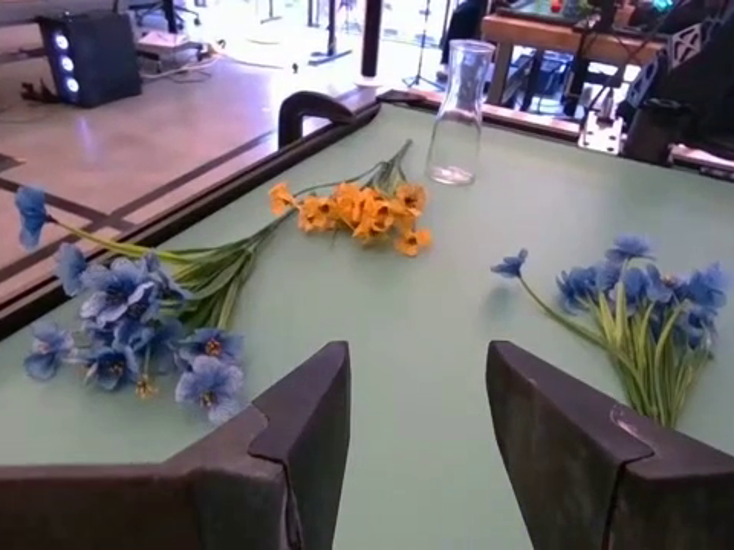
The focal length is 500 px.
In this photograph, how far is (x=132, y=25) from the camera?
309.8 cm

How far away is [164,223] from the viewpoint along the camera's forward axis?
1.314 ft

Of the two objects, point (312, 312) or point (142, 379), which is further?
point (312, 312)

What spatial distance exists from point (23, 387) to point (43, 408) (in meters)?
0.022

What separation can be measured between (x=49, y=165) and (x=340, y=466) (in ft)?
9.057

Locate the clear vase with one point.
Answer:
(457, 133)

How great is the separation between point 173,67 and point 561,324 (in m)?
4.060

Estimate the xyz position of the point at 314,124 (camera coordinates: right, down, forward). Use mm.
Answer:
(-69, -198, 653)

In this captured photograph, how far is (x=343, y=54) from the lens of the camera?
4.096 meters

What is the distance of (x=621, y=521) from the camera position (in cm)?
5.7

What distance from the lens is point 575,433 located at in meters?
0.067

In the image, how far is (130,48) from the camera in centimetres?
314.5

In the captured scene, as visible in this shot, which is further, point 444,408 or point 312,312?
point 312,312

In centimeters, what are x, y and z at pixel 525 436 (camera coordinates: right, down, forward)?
(2.7, 2.8, 8.4)

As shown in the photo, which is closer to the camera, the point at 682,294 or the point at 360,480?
the point at 360,480

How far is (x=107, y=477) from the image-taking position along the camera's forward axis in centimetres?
3.5

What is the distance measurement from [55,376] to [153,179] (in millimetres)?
2257

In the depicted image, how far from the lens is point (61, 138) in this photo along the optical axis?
262.1 cm
